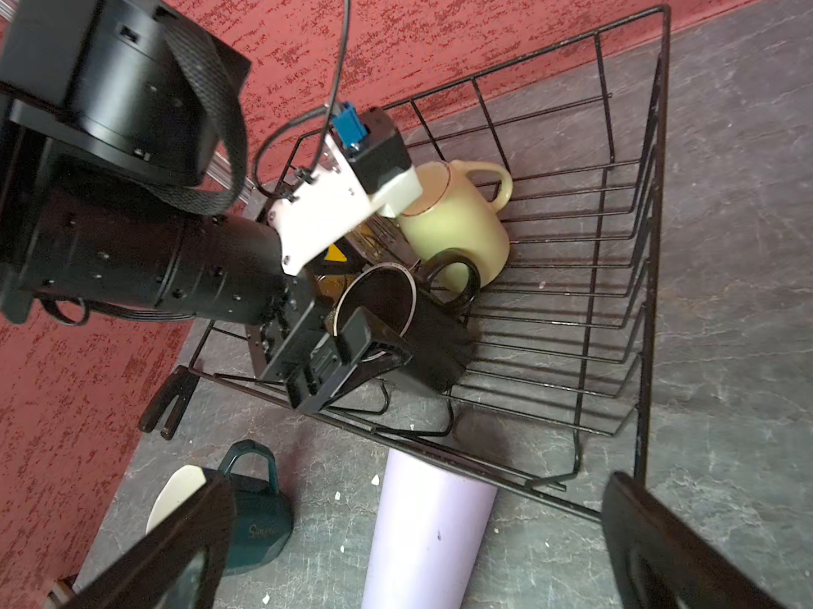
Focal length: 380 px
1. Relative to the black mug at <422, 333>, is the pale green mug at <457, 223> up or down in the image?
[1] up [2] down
1
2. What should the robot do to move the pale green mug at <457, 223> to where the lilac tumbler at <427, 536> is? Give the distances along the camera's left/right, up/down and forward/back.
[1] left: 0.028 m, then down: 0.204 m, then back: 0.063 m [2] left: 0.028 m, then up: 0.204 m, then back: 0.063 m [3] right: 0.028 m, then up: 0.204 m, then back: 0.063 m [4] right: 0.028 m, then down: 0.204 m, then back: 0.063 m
1
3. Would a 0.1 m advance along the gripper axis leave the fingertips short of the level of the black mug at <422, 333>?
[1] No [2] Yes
2
